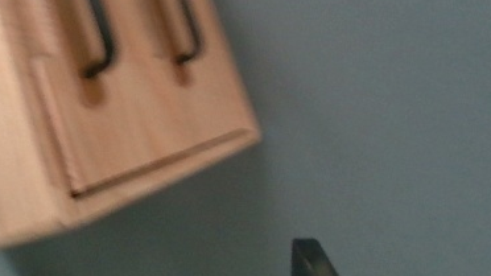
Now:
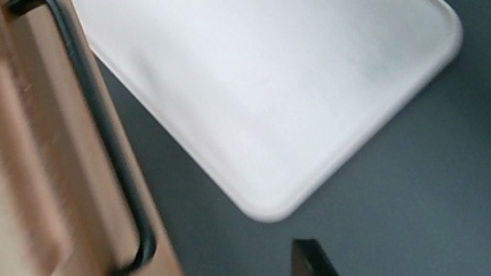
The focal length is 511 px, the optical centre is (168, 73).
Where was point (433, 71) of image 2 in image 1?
out of view
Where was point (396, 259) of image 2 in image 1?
out of view
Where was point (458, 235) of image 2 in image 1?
out of view
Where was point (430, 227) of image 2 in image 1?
out of view
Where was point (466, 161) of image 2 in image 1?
out of view
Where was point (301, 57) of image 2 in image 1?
out of view
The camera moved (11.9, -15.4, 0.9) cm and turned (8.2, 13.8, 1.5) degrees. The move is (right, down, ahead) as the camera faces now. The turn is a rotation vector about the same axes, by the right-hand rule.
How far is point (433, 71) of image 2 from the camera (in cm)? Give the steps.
In image 1: out of view, so can't triangulate
Depth: about 46.1 cm
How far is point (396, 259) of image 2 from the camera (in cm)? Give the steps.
In image 1: out of view, so can't triangulate
Depth: about 46.5 cm
